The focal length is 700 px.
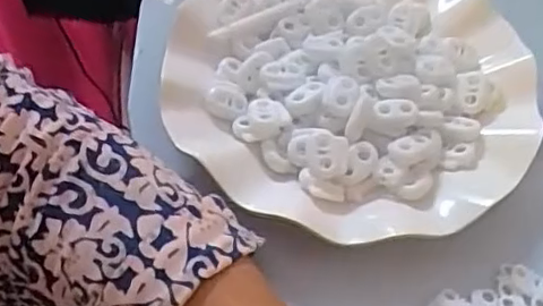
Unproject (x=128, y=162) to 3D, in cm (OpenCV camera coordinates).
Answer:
(-5.6, 0.4, 27.2)

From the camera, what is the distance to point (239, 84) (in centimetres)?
35.1

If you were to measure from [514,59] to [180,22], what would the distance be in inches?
6.86

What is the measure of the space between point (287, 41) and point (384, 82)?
0.057 metres

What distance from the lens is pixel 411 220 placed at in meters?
0.309

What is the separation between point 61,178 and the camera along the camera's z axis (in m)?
0.267

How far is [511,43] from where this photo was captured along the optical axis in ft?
1.229

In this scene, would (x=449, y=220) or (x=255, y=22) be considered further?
(x=255, y=22)

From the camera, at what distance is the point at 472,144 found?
0.340 meters

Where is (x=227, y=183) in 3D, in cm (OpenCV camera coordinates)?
(-1.9, 1.3, 30.5)

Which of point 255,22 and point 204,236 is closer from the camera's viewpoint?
point 204,236

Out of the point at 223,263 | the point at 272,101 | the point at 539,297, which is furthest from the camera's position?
the point at 272,101

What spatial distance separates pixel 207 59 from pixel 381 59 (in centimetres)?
8.7

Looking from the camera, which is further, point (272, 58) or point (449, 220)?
point (272, 58)

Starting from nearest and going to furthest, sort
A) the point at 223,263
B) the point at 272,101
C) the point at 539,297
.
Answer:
the point at 223,263, the point at 539,297, the point at 272,101

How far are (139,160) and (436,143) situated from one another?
142 millimetres

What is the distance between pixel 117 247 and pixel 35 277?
0.039 m

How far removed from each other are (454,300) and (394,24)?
14.9 cm

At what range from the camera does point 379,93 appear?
341 mm

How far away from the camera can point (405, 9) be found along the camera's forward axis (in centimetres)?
38.2

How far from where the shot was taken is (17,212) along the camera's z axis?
265 mm

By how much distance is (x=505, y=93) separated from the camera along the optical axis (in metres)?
0.357

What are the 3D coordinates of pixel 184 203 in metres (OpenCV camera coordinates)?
(-0.033, 0.019, 0.265)
